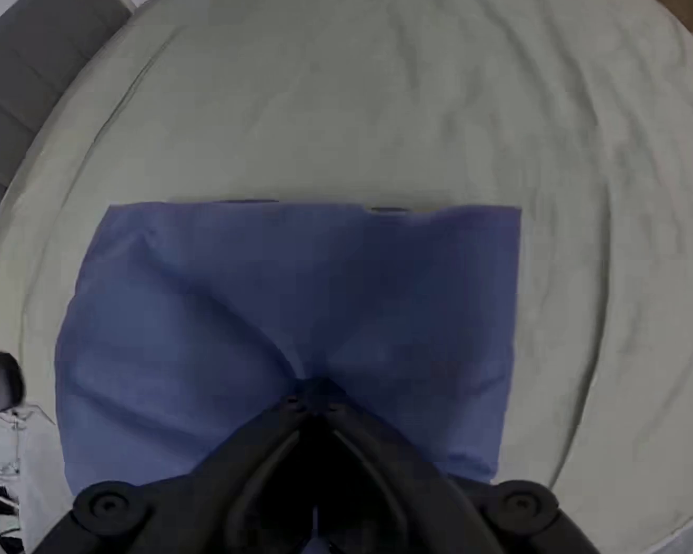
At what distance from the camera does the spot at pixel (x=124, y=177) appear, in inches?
8.2 in
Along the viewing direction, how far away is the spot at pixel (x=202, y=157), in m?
0.187 m
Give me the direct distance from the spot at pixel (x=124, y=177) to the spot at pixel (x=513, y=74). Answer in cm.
32.5 cm
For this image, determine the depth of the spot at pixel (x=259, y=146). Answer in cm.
17.7 cm
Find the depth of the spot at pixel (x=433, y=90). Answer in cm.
16.2 cm
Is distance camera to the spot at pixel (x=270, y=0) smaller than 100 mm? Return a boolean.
false
